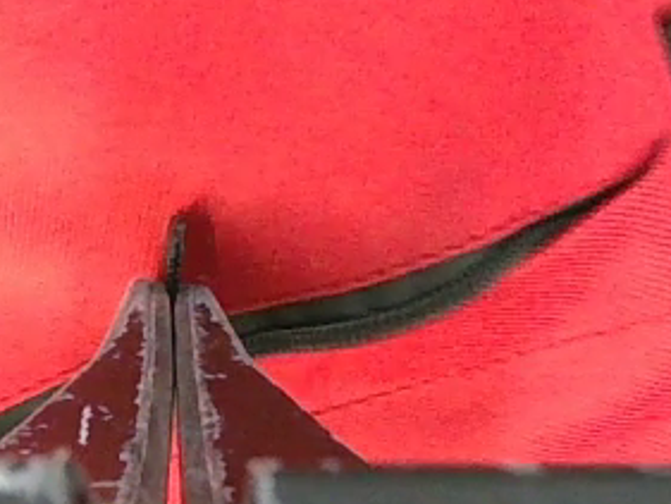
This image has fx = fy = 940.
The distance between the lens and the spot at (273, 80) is 17.1 cm.
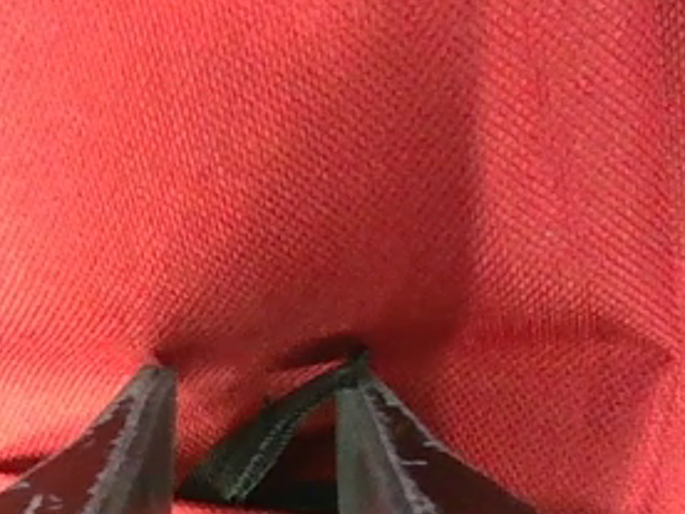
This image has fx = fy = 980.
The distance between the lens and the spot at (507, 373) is 14.7 cm.
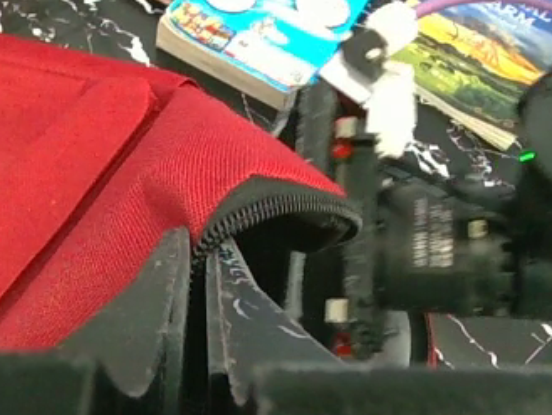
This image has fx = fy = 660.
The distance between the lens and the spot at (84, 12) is 52.6 cm.
